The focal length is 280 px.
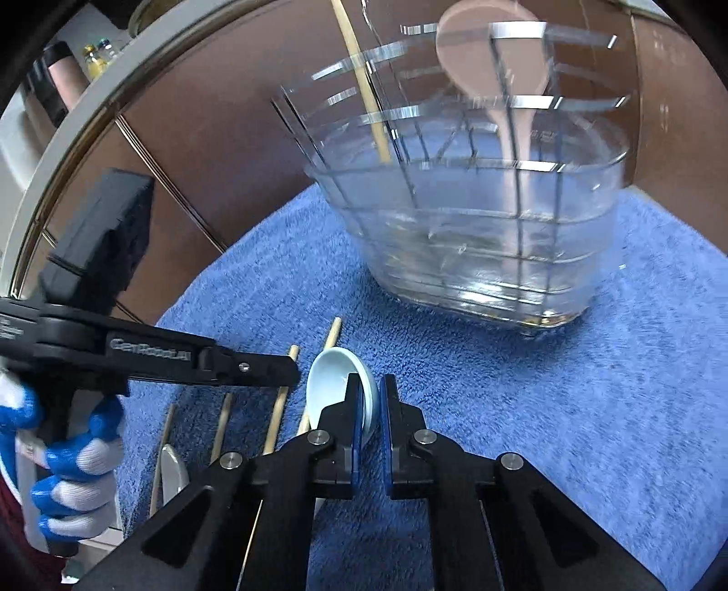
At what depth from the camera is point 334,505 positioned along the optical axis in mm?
109

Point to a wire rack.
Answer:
[478, 205]

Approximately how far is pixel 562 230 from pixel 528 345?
0.199 ft

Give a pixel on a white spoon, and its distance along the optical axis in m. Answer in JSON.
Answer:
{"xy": [171, 473], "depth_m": 0.132}

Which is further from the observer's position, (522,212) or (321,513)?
(321,513)

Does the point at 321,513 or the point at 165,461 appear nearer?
the point at 321,513

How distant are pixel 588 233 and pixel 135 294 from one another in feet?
1.94

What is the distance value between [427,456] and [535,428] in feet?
0.21

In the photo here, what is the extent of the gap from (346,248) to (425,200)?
0.376 feet

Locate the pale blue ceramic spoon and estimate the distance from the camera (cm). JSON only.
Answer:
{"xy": [335, 378], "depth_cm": 13.2}

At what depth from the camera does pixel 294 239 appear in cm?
24.6

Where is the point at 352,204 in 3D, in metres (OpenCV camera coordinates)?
(-0.008, -0.049, 0.125)

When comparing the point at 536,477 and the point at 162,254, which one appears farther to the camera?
the point at 162,254

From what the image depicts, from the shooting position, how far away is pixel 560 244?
0.09 meters

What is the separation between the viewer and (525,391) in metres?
0.11

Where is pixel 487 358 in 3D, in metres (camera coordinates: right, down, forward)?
(0.056, 0.024, 0.125)

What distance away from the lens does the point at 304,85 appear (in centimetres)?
26.7

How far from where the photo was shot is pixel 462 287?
13.0 cm

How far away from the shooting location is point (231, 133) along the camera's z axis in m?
0.28

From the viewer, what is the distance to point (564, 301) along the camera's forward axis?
4.20 inches

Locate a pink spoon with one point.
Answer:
(492, 77)
